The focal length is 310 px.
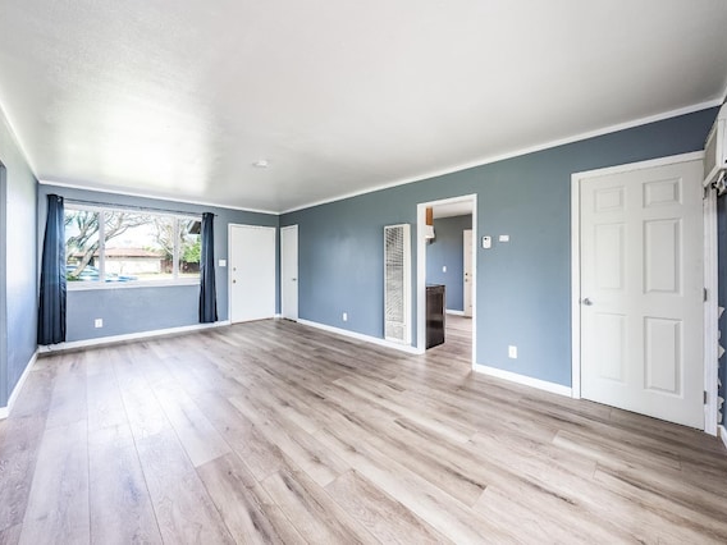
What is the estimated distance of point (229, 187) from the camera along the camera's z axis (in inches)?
185

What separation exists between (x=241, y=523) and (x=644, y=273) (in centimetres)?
320

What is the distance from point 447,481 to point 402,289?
2.78m

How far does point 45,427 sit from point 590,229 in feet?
15.3

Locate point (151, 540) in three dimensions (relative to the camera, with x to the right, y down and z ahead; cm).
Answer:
(-93, 119, 141)

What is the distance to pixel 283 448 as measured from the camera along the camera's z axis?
2101 millimetres

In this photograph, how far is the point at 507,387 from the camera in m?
3.03

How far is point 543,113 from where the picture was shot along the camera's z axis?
232 cm

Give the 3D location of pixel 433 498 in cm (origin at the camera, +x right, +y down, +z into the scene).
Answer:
(37, 118, 162)

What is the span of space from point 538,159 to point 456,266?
457cm

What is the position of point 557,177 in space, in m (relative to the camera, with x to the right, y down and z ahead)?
(1.83, -0.90, 2.86)

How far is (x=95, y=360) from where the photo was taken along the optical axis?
13.5ft

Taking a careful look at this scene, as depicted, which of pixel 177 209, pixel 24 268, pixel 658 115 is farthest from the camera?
pixel 177 209

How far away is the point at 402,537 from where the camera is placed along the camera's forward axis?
139 centimetres

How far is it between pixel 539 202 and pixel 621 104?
0.97 m

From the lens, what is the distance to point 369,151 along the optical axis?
10.5ft

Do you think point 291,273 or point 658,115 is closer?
point 658,115

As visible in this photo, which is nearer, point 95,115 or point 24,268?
point 95,115

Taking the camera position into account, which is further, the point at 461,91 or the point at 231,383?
the point at 231,383

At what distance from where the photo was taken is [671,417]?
2291 mm

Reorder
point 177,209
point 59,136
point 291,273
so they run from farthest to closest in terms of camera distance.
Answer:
1. point 291,273
2. point 177,209
3. point 59,136

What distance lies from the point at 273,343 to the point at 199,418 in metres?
2.29

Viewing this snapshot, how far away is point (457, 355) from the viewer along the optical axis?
411 cm
